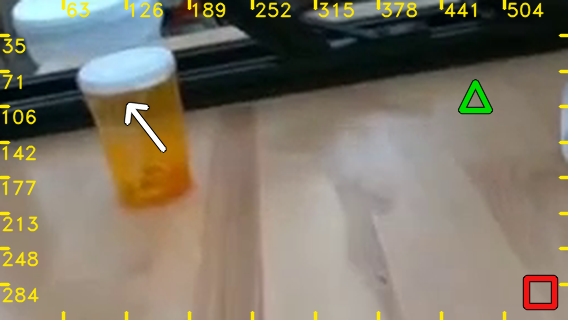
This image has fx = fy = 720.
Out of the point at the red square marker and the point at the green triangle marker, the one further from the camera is the point at the green triangle marker.
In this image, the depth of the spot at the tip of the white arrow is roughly 32.8 cm.
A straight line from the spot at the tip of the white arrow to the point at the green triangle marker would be 19.4 cm long.
